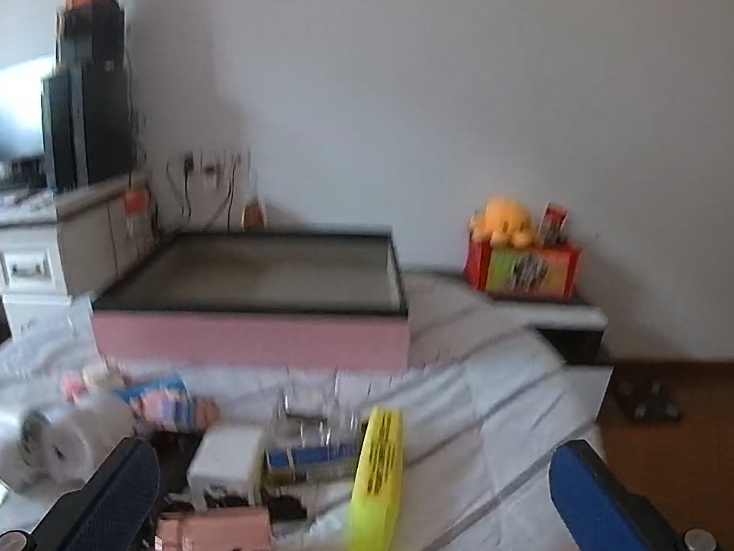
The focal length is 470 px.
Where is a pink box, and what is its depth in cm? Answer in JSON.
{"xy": [155, 306], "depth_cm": 37.0}
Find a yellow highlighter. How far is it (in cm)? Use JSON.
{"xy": [379, 474], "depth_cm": 24.9}
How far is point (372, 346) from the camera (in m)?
0.38
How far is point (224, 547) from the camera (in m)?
0.19
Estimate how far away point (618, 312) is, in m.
1.57
